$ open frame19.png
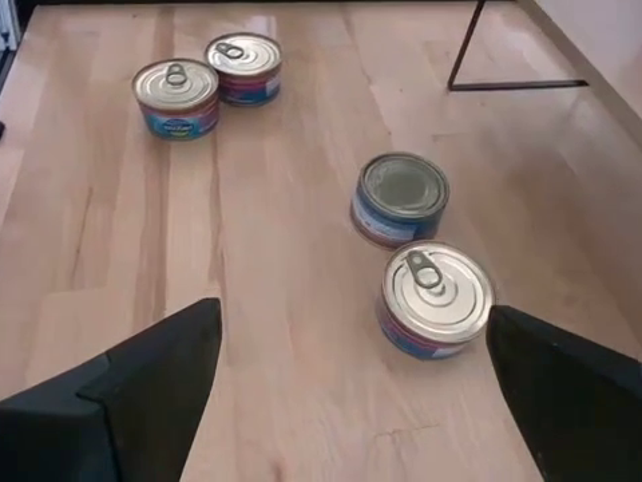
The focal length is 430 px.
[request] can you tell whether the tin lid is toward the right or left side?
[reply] Right.
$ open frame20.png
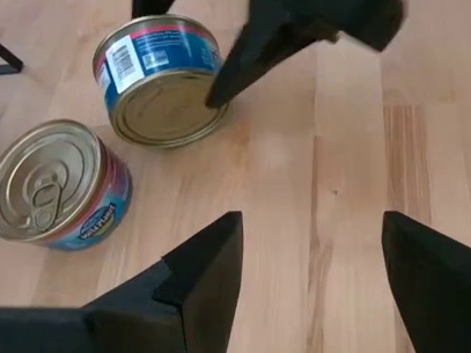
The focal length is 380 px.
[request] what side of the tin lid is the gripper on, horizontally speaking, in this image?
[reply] Right.
